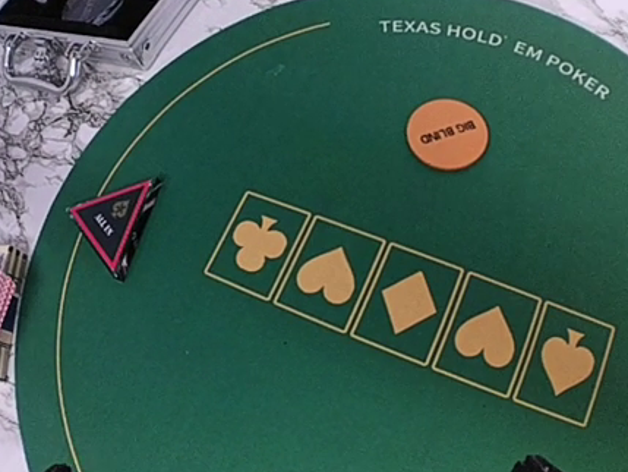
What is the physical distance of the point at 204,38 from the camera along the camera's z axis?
361 mm

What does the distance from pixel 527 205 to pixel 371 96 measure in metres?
0.119

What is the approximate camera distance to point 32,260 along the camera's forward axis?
308 millimetres

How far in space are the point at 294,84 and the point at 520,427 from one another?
0.248 m

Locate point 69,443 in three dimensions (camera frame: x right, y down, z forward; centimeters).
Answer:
(-14.3, 12.2, 25.5)

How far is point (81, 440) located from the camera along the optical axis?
0.255 m

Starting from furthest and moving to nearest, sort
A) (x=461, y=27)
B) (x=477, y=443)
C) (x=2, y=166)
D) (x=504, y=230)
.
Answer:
(x=2, y=166) → (x=461, y=27) → (x=504, y=230) → (x=477, y=443)

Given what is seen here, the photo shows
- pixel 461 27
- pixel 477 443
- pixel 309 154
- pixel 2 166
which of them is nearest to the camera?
pixel 477 443

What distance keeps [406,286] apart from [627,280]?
127 millimetres

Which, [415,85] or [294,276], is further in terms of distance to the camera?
[415,85]

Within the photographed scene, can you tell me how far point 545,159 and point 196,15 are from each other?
283 millimetres

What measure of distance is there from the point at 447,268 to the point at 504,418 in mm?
84

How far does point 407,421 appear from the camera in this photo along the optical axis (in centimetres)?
23.6

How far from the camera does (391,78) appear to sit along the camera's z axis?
31.6 cm

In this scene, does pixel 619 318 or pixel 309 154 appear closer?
pixel 619 318

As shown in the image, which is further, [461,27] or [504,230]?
[461,27]

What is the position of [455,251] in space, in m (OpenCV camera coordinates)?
(0.077, 0.008, 0.266)

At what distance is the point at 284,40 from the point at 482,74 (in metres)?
0.140

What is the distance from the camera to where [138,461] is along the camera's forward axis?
0.247m

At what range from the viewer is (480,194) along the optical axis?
0.905 feet

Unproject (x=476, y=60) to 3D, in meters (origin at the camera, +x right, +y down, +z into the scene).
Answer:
(0.109, -0.116, 0.312)

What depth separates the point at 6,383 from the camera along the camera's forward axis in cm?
27.8

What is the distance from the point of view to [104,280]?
0.959ft
